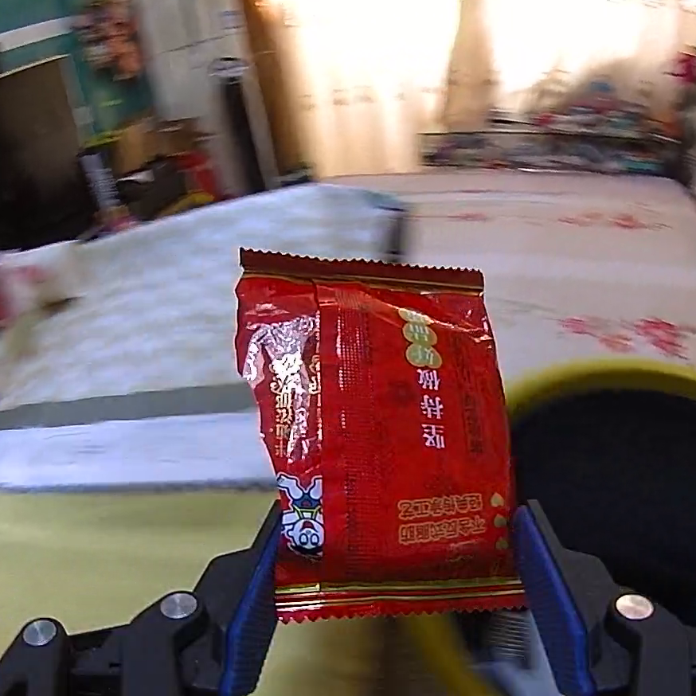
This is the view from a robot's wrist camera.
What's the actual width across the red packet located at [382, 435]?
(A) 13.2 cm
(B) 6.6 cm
B
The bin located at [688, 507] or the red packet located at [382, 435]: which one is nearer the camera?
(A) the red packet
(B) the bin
A
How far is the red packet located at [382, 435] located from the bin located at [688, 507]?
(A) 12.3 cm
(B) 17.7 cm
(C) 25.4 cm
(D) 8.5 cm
C
